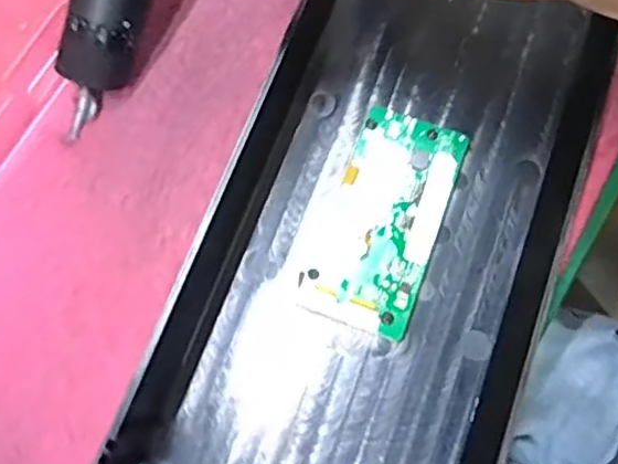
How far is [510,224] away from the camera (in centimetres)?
28.8

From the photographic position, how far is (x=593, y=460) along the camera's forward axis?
422 mm

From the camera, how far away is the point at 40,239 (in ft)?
1.06

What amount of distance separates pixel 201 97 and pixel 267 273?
95 millimetres

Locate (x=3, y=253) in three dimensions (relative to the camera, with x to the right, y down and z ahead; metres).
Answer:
(-0.140, 0.007, 0.325)

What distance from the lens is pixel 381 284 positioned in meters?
0.28

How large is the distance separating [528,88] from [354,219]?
0.337 feet

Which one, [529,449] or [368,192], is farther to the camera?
[529,449]

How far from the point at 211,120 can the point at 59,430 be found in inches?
5.85

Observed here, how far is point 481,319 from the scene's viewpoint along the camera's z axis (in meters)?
0.28

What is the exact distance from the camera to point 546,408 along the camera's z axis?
1.412ft

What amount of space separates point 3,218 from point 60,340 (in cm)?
6.6

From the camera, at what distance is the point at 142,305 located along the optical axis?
1.016 ft

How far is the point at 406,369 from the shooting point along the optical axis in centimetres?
28.5

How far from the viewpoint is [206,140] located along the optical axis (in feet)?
1.05

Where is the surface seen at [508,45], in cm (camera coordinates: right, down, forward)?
(9.7, -9.1, 30.1)

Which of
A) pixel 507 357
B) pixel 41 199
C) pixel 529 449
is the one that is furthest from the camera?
pixel 529 449

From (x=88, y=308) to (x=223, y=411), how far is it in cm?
7.7

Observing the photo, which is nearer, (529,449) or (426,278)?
(426,278)

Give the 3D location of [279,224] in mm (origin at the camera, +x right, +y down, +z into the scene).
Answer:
(-12, -5, 301)

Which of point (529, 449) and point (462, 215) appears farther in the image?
point (529, 449)

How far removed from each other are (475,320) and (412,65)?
12.2 centimetres

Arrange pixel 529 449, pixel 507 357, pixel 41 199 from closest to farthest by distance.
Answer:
1. pixel 507 357
2. pixel 41 199
3. pixel 529 449
